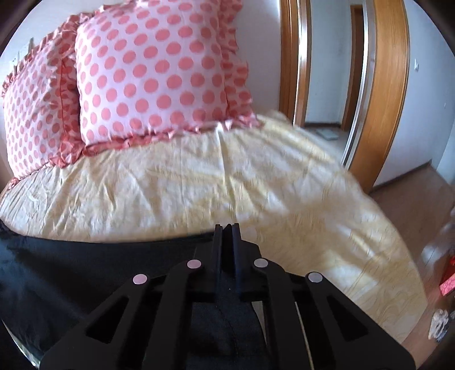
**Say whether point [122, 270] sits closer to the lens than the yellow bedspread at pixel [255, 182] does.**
yes

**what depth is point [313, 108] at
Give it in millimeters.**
1985 mm

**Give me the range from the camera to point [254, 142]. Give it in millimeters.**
295 mm

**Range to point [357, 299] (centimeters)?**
9.8 cm

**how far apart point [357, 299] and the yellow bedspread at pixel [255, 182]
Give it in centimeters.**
17.8 cm

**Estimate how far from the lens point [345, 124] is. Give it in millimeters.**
2126 mm

